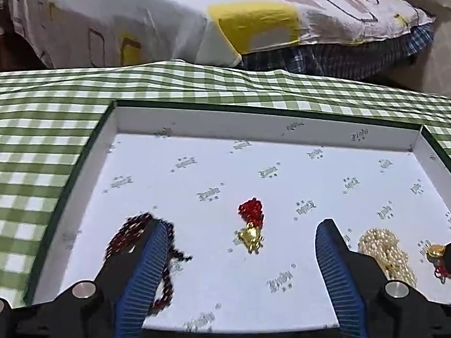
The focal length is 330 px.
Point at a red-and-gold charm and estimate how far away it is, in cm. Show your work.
Pixel: (249, 235)
Edges: (248, 252), (251, 199)
Size in pixels = √((251 - 248)² + (252 - 199)²) = 53 px
True size ≈ 3.8 cm
Distance = focal length · true size / size in pixels = 330 · 3.8 / 53 = 23.7 cm
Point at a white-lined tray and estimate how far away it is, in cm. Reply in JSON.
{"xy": [182, 164], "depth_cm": 27.2}
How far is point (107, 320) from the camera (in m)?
0.063
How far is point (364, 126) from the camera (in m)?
0.315
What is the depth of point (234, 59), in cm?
50.4
